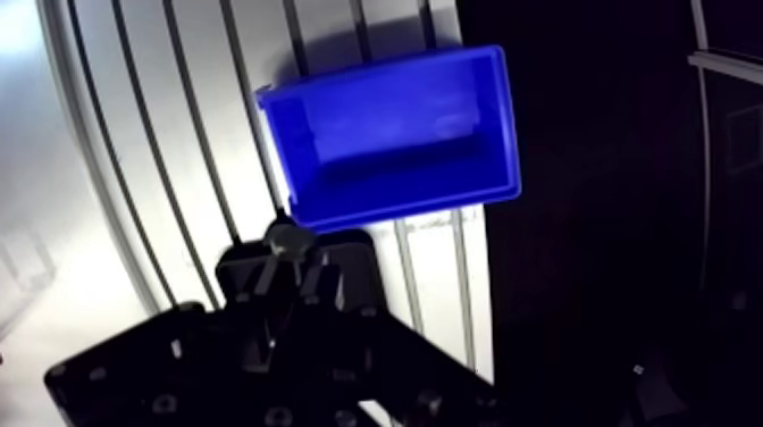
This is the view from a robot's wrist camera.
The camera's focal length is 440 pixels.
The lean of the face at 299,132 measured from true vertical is 29 deg.
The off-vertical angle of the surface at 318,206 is 10 deg.
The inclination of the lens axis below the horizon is 67 deg.
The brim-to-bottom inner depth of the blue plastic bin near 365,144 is 73 mm.
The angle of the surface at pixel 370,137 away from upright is 89 deg.
